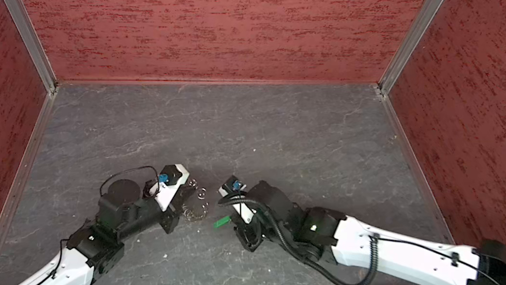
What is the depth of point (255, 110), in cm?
116.6
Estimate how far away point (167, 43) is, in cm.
113.9
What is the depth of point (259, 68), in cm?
122.3
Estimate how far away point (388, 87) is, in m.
1.26
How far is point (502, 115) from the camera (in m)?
0.79
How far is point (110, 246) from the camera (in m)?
0.61
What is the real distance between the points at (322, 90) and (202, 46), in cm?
45.2
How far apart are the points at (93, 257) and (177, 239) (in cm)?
33.9
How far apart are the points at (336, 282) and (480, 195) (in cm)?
57.9
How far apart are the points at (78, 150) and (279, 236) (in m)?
0.69
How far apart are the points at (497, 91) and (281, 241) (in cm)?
64.8
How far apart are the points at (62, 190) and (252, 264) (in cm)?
54.6
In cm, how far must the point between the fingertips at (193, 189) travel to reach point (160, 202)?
10.4
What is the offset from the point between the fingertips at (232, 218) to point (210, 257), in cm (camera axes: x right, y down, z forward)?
-5.1, 10.9, 5.0
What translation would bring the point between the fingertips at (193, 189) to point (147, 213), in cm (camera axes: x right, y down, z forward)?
-8.6, 2.7, -10.3
